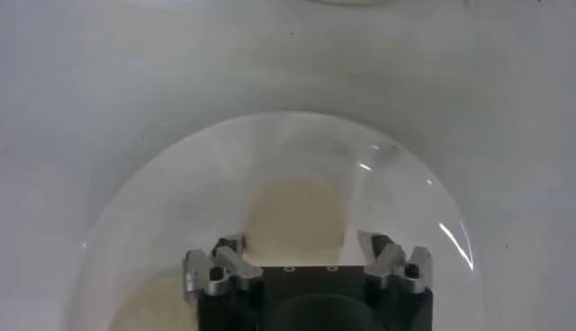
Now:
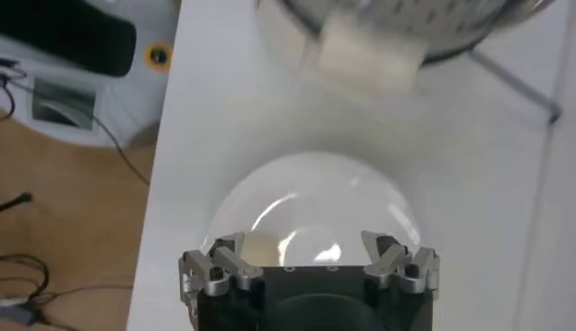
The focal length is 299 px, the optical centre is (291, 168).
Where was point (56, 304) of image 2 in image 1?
out of view
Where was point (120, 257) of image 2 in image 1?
hidden
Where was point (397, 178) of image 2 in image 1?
[428, 153]
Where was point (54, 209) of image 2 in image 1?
out of view
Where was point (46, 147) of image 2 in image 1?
out of view
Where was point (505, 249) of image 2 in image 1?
out of view
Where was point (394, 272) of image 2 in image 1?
on the gripper
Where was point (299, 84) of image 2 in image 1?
out of view
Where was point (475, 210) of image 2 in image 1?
[559, 202]
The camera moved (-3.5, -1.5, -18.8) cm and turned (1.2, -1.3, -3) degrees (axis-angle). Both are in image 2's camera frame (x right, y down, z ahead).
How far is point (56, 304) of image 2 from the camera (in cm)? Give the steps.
In image 1: out of view, so can't triangulate
Depth ≈ 110.2 cm
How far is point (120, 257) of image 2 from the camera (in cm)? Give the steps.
In image 1: hidden, so can't triangulate
Depth ≈ 112.0 cm
